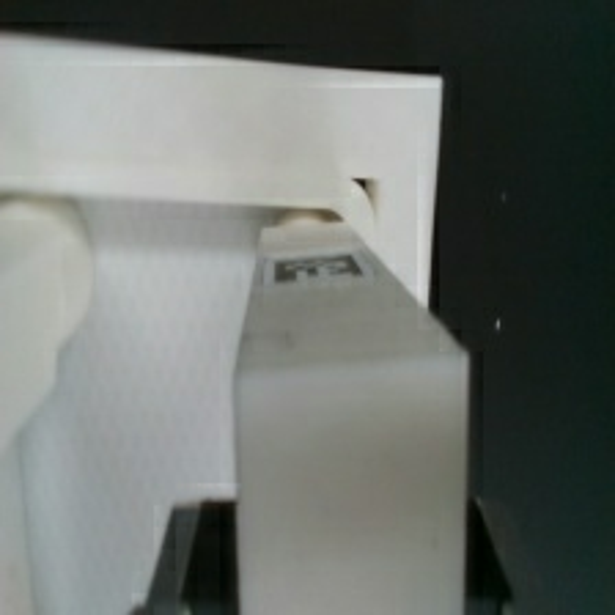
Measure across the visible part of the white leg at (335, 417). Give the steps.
Real span: about 3.5 cm
Opposite edges: (237, 417), (468, 417)
Span in the image = 468 - 237 = 231 px
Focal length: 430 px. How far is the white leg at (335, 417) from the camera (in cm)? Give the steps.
Distance from the camera = focal length * real span / span in the image = 430 * 3.5 / 231 = 6.5 cm
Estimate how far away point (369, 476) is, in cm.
6.5
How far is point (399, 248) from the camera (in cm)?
15.8
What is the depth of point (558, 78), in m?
0.18
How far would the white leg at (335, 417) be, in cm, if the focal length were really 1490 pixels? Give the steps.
Distance from the camera = focal length * real span / span in the image = 1490 * 3.5 / 231 = 22.6 cm
